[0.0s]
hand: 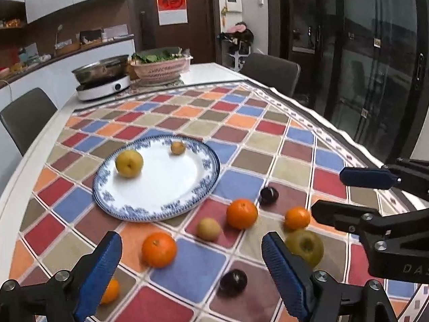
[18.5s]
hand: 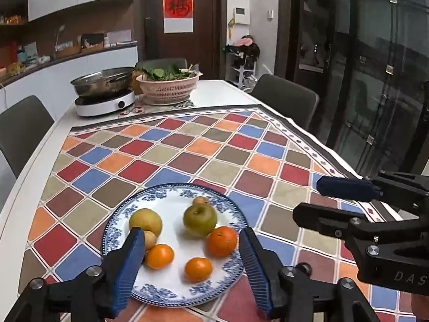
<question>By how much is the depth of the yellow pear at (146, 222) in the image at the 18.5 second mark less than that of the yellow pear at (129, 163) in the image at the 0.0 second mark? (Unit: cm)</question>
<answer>5.5 centimetres.</answer>
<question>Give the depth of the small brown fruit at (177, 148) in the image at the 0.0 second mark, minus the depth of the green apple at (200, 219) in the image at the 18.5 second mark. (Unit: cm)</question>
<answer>10.2 centimetres.</answer>
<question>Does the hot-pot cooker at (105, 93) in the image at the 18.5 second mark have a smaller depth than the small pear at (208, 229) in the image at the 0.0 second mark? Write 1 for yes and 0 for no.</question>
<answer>0</answer>
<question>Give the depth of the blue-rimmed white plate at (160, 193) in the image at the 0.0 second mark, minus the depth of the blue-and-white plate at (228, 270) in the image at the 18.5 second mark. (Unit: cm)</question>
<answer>7.1 centimetres.</answer>
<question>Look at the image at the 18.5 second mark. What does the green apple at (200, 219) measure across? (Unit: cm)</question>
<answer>4.6 centimetres.</answer>
